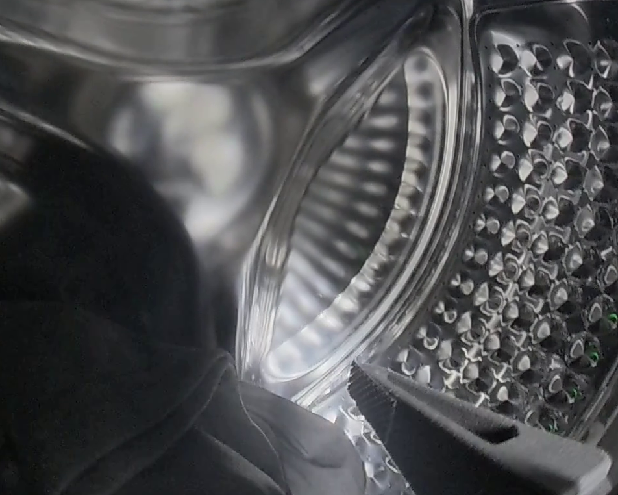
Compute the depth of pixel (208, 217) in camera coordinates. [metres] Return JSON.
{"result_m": 0.159}
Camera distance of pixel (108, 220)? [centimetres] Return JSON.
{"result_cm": 13.8}
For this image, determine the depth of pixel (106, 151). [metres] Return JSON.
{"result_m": 0.127}
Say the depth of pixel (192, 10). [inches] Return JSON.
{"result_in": 5.1}
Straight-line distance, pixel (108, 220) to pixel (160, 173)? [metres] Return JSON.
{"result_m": 0.035}
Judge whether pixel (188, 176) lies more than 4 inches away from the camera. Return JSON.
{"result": true}
